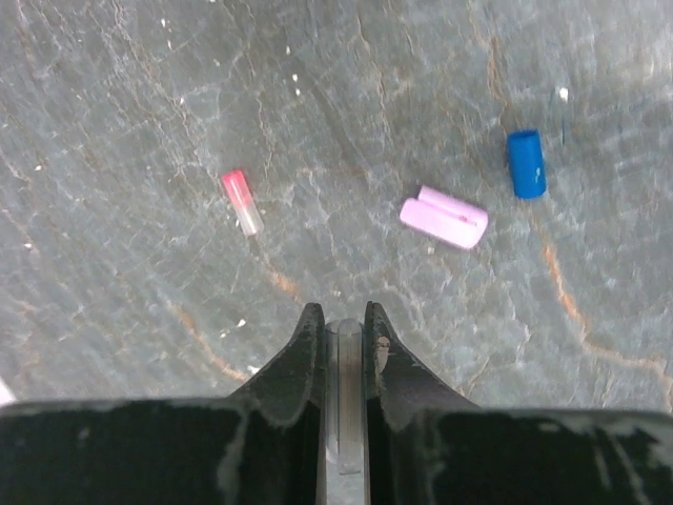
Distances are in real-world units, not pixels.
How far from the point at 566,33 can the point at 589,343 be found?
0.575 feet

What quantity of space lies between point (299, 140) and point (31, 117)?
0.613ft

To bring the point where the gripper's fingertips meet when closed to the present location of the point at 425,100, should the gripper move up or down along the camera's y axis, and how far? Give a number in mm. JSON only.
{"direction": "up", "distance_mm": 95}

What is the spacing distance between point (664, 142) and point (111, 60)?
0.962 feet

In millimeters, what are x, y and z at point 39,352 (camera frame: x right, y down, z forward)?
(-285, 97, 444)

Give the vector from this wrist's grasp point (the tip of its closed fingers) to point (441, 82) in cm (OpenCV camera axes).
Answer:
(4.7, -10.1, 6.9)

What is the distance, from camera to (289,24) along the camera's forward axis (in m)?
0.23

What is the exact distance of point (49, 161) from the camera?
31.7cm

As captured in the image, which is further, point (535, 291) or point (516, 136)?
point (535, 291)

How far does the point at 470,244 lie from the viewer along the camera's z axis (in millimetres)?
240

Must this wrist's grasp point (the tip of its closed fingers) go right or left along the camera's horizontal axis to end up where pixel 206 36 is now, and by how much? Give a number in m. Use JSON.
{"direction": "left", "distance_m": 0.072}

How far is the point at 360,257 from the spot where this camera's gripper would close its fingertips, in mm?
136

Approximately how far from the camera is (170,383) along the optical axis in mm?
408

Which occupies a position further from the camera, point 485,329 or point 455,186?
point 485,329

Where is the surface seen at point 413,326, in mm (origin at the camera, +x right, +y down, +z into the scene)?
(51, 49, 298)

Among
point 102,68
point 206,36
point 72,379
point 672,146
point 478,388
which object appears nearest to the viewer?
point 672,146

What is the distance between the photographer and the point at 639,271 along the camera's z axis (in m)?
0.24

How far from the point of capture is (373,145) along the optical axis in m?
0.24

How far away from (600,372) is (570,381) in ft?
0.06

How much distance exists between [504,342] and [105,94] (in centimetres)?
28.9

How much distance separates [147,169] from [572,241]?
259mm

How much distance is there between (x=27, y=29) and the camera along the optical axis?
10.66 inches

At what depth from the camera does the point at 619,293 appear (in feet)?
0.80

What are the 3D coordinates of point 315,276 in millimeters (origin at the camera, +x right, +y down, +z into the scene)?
(-13, 16, 300)

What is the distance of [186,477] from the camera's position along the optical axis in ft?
0.11

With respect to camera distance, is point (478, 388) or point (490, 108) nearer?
point (490, 108)

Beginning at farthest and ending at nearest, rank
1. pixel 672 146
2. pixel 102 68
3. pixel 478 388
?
pixel 478 388 > pixel 102 68 > pixel 672 146
